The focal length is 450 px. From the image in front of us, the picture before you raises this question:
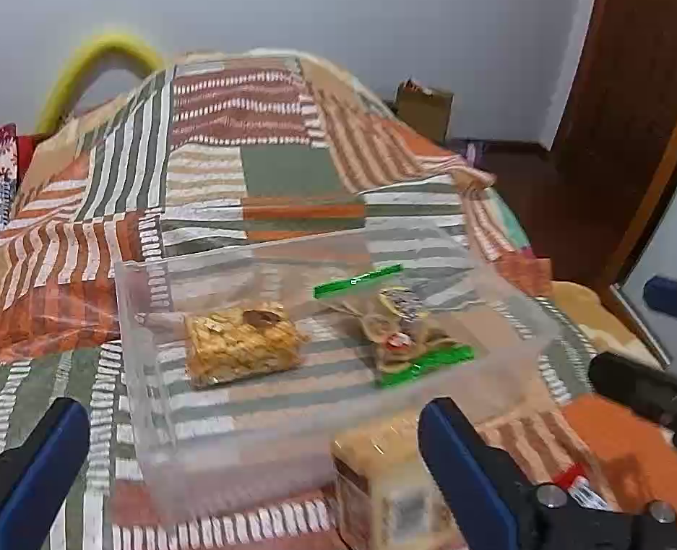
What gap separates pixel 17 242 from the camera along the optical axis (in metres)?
0.378

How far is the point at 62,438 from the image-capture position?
0.267 feet

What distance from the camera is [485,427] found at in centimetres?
28.7

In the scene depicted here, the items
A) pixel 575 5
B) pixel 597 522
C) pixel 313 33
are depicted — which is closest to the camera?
pixel 597 522

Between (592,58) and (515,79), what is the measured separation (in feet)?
1.508

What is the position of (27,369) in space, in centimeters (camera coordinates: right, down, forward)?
(-21.8, 6.9, 25.4)

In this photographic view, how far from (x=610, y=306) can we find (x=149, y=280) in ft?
4.919

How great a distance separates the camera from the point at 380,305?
12.64 inches

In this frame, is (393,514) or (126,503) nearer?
(393,514)

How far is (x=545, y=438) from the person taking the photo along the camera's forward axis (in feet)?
0.940

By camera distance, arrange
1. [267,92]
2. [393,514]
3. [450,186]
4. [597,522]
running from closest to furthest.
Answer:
[597,522], [393,514], [450,186], [267,92]

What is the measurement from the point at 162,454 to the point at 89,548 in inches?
3.68

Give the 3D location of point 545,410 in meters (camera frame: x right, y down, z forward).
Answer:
(0.166, 0.102, 0.310)

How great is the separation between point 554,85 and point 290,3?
4.960 feet

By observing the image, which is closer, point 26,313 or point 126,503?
point 126,503

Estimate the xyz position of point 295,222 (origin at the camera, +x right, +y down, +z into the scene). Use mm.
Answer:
(-39, -49, 414)

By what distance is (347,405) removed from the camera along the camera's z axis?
0.656ft

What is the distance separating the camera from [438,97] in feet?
4.709

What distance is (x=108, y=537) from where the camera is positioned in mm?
186

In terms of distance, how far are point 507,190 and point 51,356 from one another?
79.04 inches

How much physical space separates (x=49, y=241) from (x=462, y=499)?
1.426 ft

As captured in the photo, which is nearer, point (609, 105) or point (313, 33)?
point (313, 33)

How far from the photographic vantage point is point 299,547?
0.205 m
